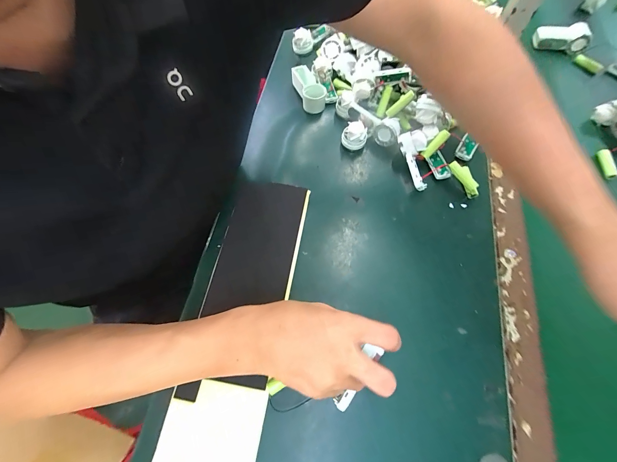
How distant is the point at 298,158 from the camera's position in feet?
1.615

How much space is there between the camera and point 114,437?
1.027ft

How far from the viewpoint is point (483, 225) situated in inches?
16.57

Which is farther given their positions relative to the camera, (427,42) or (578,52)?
(578,52)

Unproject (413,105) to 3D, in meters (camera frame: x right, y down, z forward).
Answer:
(0.179, -0.214, 0.477)

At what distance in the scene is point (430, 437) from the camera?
30.3cm

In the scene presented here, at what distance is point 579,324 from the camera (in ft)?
1.296

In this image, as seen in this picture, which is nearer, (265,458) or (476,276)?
(265,458)

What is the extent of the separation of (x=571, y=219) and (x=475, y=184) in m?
0.200

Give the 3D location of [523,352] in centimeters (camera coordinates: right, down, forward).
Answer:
(26.1, 14.7, 34.0)

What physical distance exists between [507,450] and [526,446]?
0.069ft

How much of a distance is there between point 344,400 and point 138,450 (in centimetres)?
22.7

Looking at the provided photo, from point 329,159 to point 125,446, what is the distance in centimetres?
45.8

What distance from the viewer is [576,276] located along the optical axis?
0.395 meters

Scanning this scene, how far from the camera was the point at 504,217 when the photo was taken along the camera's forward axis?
42.2cm

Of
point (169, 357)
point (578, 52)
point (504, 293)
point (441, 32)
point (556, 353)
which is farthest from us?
point (578, 52)

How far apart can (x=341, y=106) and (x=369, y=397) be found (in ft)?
1.460

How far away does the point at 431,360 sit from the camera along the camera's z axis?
0.336 metres

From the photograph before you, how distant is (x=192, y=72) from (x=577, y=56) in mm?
825

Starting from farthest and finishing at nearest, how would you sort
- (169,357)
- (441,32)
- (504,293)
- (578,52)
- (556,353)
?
(578,52), (556,353), (504,293), (441,32), (169,357)

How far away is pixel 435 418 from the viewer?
310 millimetres

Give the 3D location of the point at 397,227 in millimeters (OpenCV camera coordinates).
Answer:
(134, -6, 420)

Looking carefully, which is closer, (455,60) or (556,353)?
(455,60)
